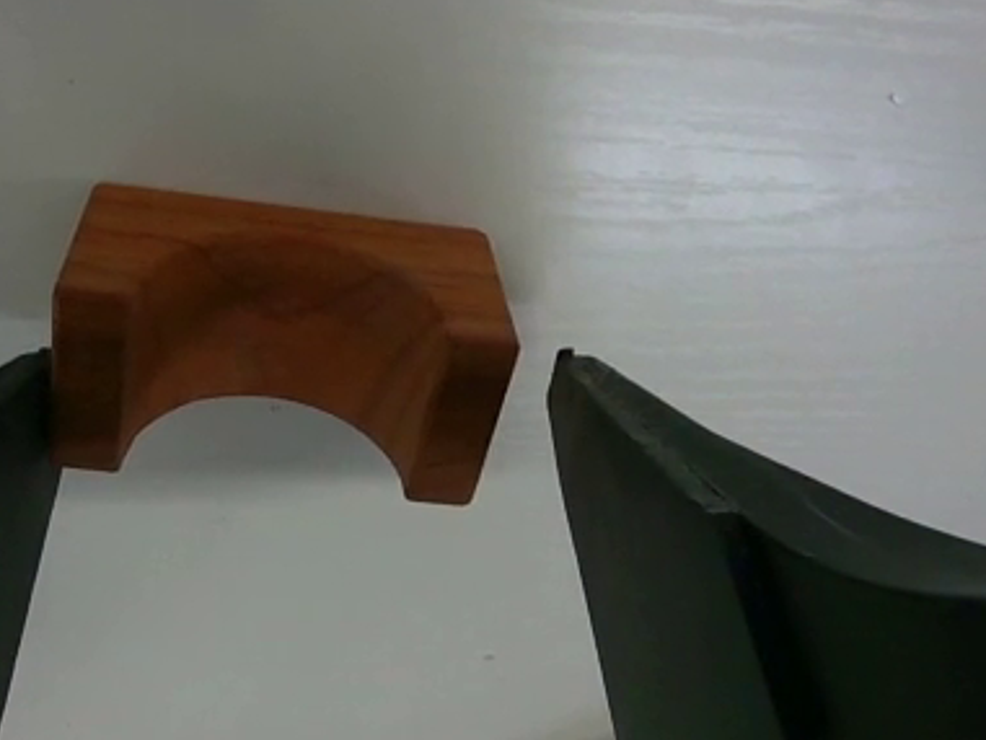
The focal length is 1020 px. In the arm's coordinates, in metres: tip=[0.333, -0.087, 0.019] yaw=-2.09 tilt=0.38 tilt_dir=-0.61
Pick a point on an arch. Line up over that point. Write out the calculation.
Arch: pixel (192, 298)
Going straight down, the gripper lands at: (303, 374)
Gap right in the image ≈ -0.014 m
Gap up in the image ≈ 0.015 m
Image right, in the arm's axes = (cos(yaw), sin(yaw)) = (cos(-2.09), sin(-2.09)) = (-0.496, -0.868)
Image up, in the arm's axes = (-sin(yaw), cos(yaw)) = (0.868, -0.496)
Move = gap right · image right + gap up · image up = -0.014 · (-0.496, -0.868) + 0.015 · (0.868, -0.496) = (0.020, 0.005) m
Target = tip + move = (0.333, -0.087) + (0.020, 0.005) = (0.353, -0.082) m
Length of the move = √(0.020² + 0.005²) = 0.021 m
Lined up before the move (within 0.02 m)? 0.021 ≥ 0.02, so no
